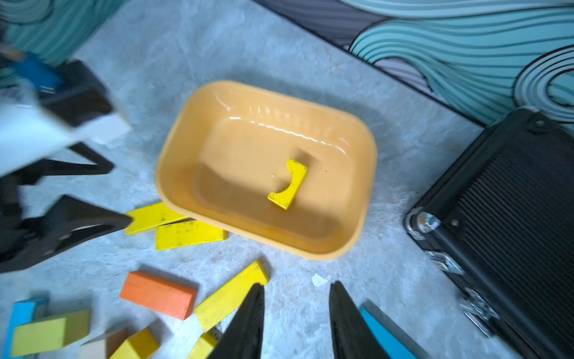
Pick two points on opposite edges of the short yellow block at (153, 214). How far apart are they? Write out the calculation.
Actual span ≈ 2.9 cm
Opposite edges: (151, 205), (157, 226)
Apparent span = sqrt((157 - 151)^2 + (226 - 205)^2) = 22 px
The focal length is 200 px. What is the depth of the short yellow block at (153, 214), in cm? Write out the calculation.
Distance = focal length * actual span / apparent span = 200 * 2.9 / 22 = 26.4 cm
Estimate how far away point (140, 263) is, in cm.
26.4
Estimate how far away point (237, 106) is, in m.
0.30
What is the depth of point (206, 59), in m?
0.34
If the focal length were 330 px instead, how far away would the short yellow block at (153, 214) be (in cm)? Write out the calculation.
Distance = focal length * actual span / apparent span = 330 * 2.9 / 22 = 43.5 cm
